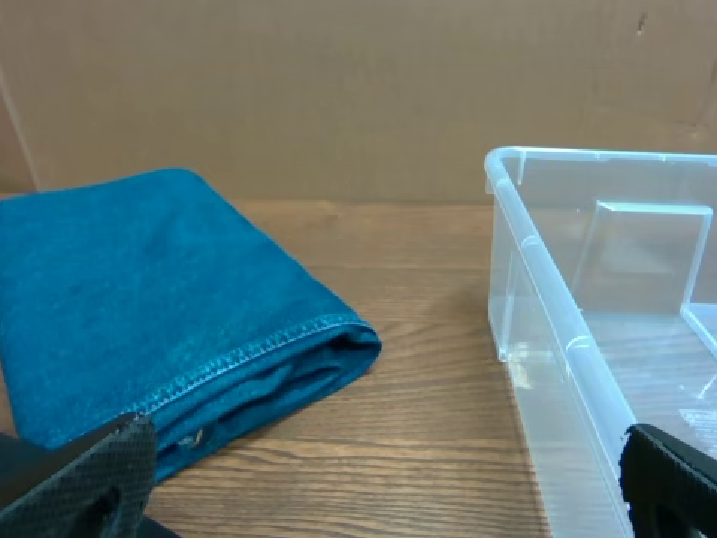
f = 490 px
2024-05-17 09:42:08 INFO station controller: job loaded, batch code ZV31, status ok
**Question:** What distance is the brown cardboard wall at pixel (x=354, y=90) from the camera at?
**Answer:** It's about 563 mm away.

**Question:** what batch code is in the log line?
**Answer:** batch code ZV31

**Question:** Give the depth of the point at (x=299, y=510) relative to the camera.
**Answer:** About 260 mm from the camera.

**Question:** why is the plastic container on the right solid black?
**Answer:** it's not black, the container on the right is clear and see-through.

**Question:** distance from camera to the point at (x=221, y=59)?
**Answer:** Its depth is about 553 mm.

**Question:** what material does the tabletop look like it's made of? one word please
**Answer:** wood

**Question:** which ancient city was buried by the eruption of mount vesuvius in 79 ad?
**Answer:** pompeii was buried by the eruption, along with nearby herculaneum.

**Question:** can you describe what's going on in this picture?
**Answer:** a folded blue piece of fabric with a stitched edge lies on the left of a wood-grain surface, and a clear plastic bin stands on the right. a plain brown backdrop is behind them, and dark gripper fingers poke in at the bottom corners.

